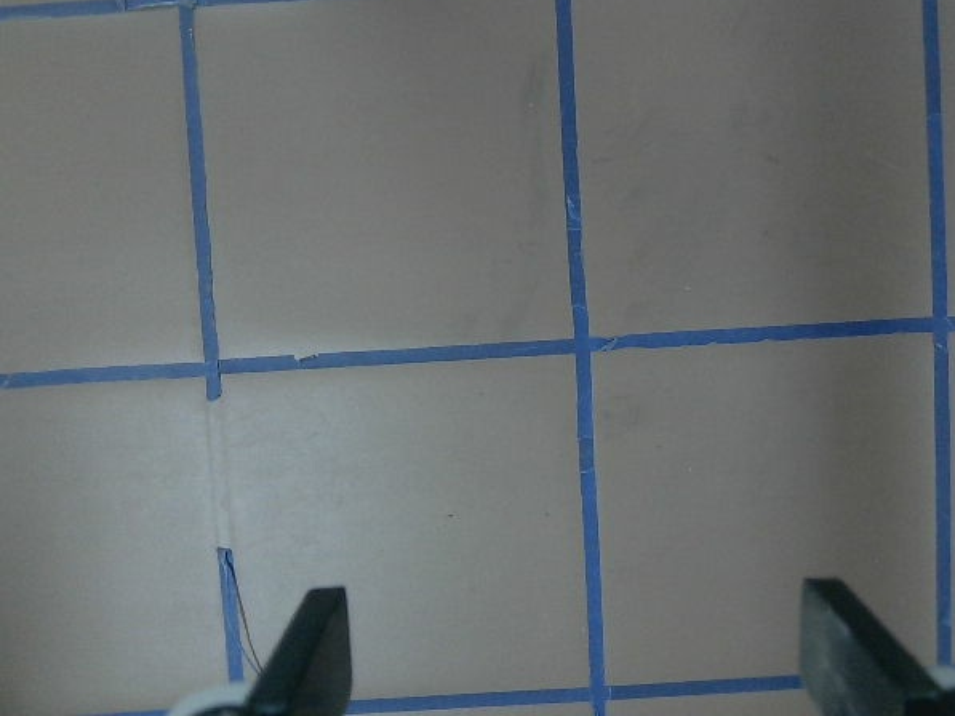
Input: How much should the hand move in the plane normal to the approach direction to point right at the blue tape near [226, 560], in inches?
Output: Left by 8.2 inches; down by 5.3 inches.
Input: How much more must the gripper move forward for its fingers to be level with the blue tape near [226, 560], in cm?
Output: Around 33.0 centimeters.
